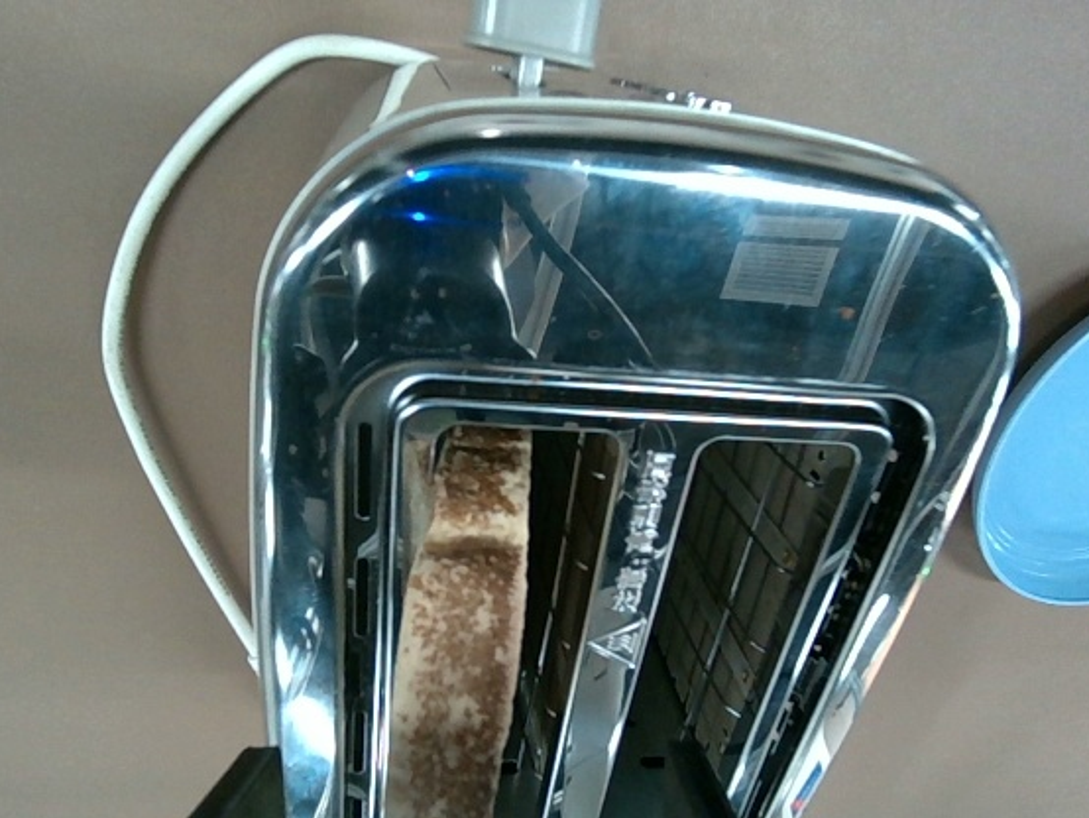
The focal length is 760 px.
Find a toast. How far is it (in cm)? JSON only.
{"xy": [457, 671], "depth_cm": 12.4}
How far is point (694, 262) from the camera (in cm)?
12.9
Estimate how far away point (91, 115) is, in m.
0.26
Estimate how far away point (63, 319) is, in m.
0.29
